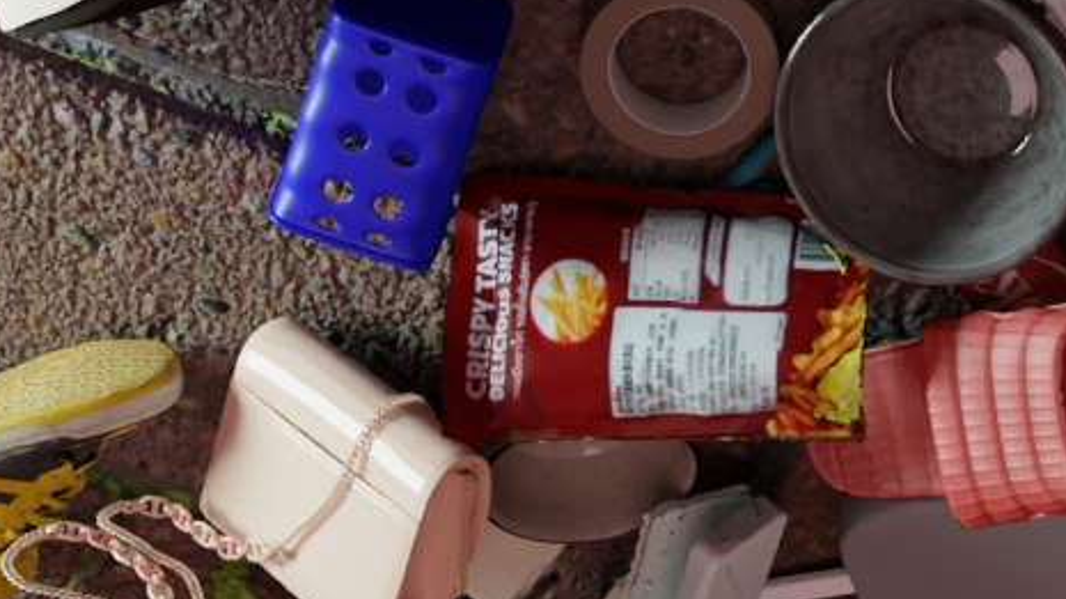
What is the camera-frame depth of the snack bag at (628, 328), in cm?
101.1
